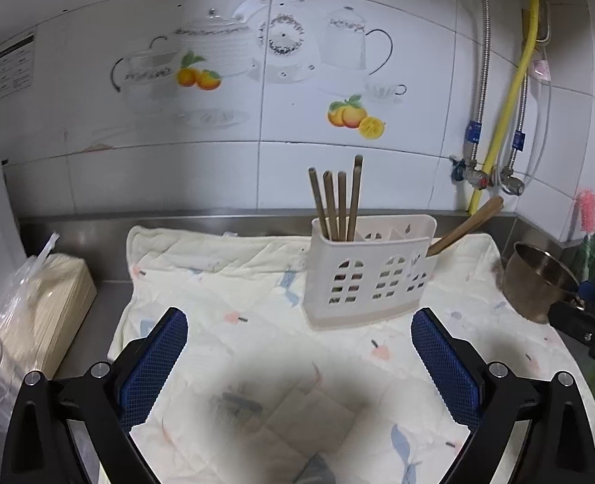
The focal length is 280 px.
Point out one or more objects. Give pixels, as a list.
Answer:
- tissue pack (47, 301)

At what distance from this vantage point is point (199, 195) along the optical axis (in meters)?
0.413

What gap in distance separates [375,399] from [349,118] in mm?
393

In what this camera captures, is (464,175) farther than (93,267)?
Yes

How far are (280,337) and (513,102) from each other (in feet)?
1.899

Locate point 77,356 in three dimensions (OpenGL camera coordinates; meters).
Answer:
(-0.305, -0.162, -0.272)

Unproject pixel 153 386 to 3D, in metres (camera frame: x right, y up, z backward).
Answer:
(-0.048, -0.049, -0.075)

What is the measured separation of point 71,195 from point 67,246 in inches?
3.58

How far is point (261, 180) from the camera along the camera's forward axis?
42.2 cm

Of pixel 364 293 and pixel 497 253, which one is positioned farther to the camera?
pixel 497 253

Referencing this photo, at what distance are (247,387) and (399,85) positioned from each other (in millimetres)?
485

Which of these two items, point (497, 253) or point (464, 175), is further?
point (497, 253)

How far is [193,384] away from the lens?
27.6 centimetres

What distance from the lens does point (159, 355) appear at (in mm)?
83

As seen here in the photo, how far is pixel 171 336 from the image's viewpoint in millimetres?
94

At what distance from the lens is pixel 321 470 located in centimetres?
20.2

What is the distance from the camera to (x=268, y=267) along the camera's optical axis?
1.440 ft

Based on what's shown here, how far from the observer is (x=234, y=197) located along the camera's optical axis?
427 millimetres
